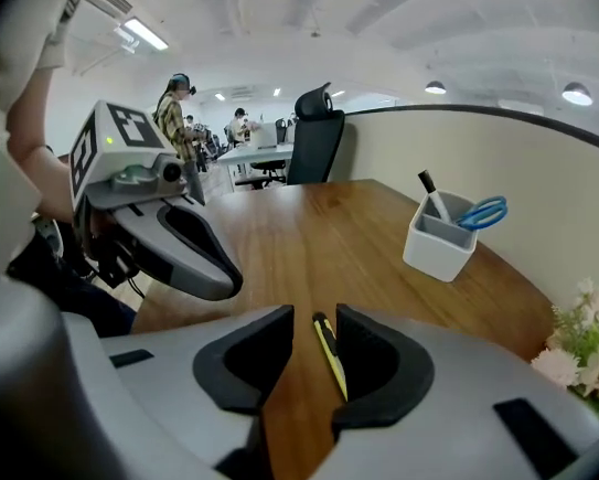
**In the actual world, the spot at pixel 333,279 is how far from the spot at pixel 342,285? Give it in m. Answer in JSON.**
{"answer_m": 0.015}

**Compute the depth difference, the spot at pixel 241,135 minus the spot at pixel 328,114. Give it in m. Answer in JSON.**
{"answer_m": 2.235}

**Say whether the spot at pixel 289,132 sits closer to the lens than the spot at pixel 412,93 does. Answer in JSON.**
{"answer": true}

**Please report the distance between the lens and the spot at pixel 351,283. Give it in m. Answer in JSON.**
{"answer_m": 0.209}

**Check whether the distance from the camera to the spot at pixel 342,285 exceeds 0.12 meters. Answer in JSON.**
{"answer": true}

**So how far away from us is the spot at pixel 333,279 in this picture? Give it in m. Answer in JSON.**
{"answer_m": 0.217}

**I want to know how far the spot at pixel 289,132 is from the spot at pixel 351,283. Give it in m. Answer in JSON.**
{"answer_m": 2.524}

